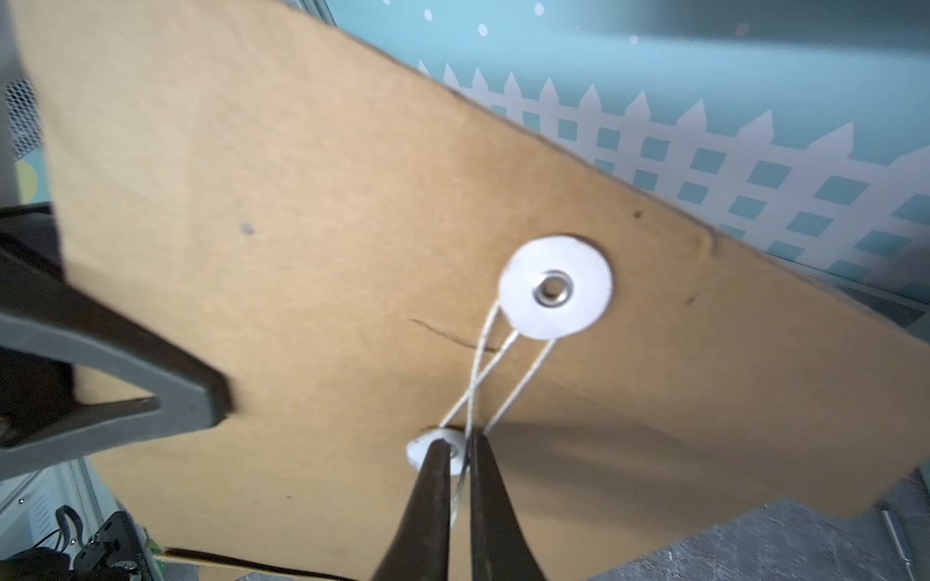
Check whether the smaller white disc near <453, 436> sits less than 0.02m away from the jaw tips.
yes

